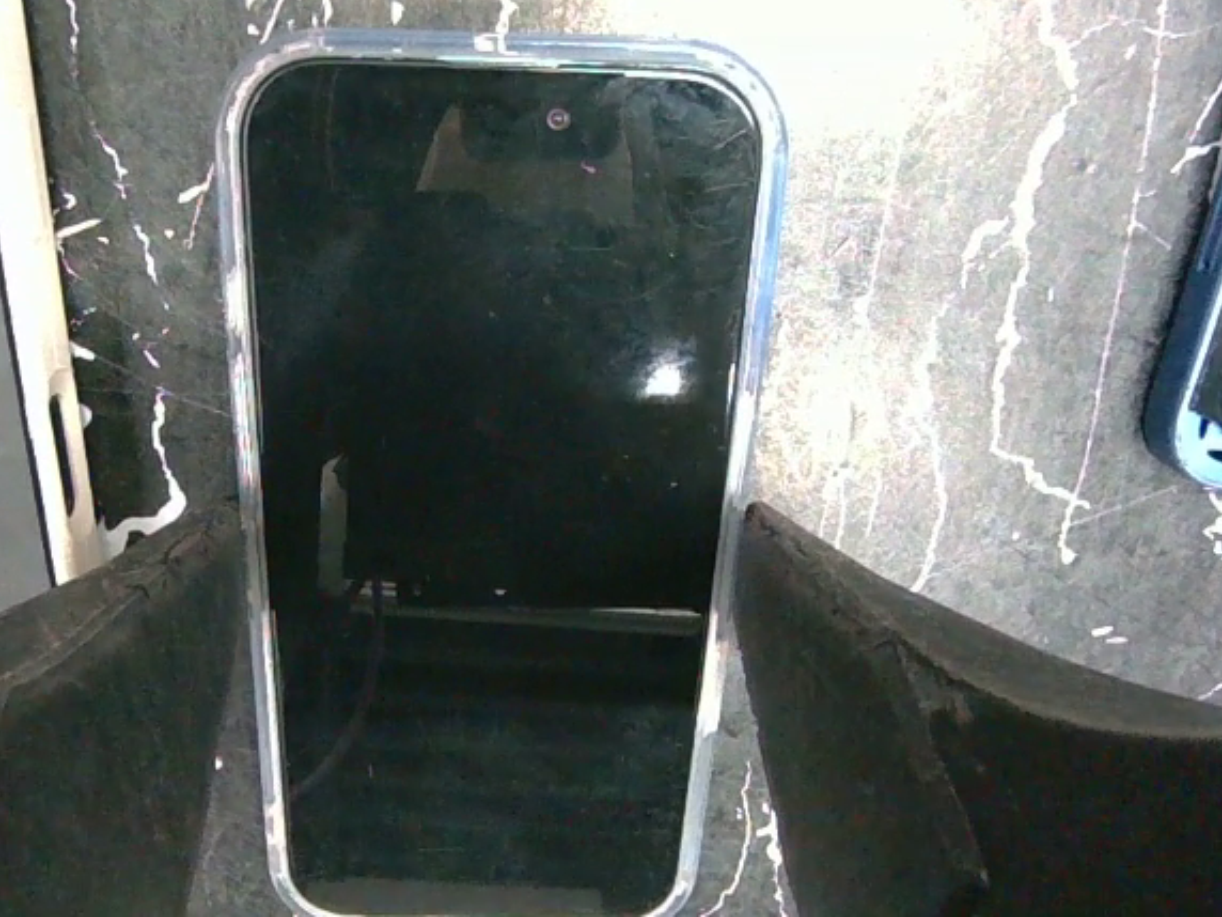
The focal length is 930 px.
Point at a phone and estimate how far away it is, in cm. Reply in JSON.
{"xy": [498, 221], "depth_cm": 12.7}
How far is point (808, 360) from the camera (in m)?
0.143
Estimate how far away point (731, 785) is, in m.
0.169
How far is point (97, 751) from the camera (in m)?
0.089
